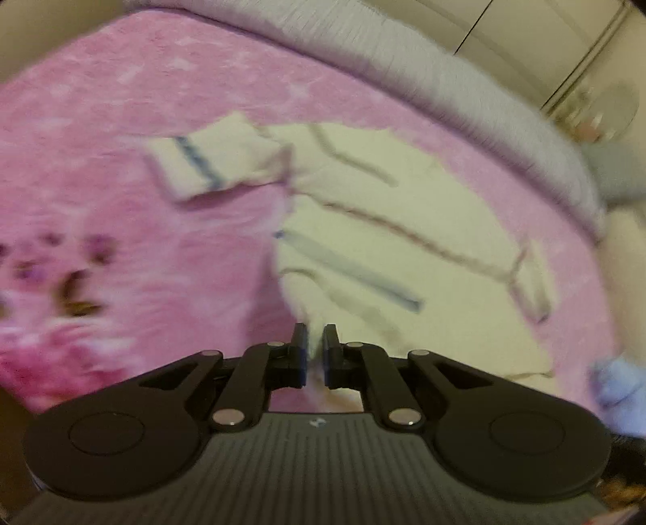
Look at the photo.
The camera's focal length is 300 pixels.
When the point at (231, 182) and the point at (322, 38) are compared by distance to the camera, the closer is the point at (231, 182).
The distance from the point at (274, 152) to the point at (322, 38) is 42.7 cm.
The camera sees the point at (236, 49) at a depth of 51.2 cm.
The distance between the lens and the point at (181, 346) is 24.9 cm.
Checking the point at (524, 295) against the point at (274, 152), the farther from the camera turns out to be the point at (524, 295).
